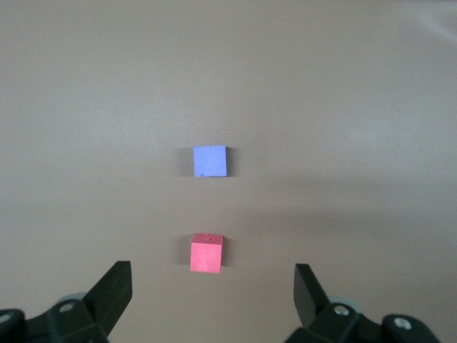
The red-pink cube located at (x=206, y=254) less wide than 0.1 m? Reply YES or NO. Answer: YES
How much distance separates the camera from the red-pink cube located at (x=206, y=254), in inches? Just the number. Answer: 21.7
